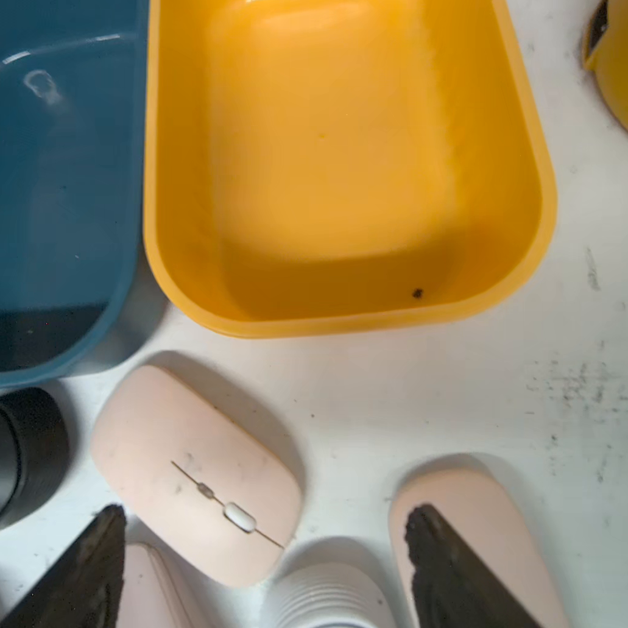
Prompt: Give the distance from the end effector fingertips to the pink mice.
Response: Distance from the fingertips to the pink mice: 9.7 cm.

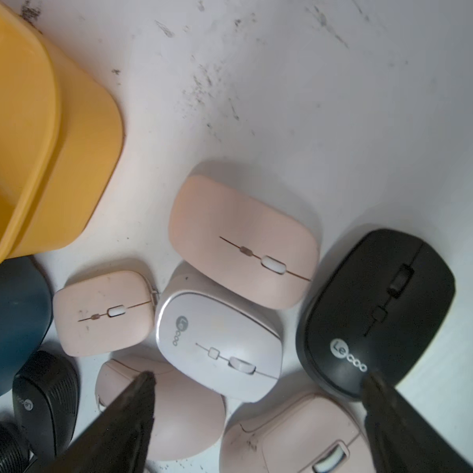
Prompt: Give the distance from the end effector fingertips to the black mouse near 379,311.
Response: Distance from the fingertips to the black mouse near 379,311: 7.3 cm.

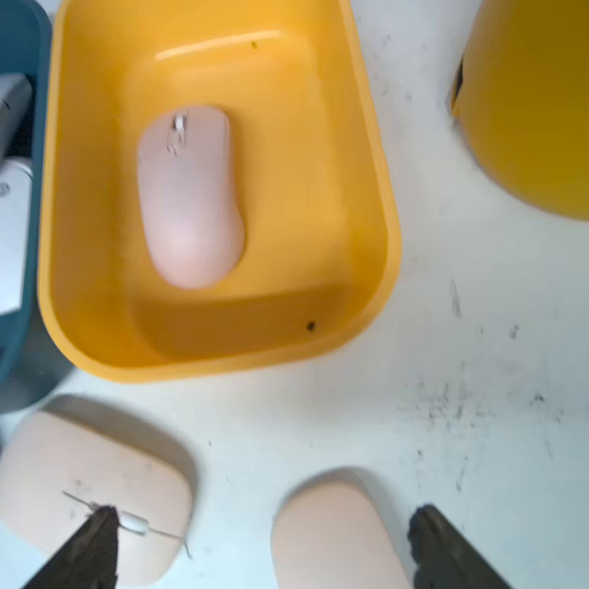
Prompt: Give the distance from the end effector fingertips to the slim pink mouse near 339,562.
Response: Distance from the fingertips to the slim pink mouse near 339,562: 10.9 cm.

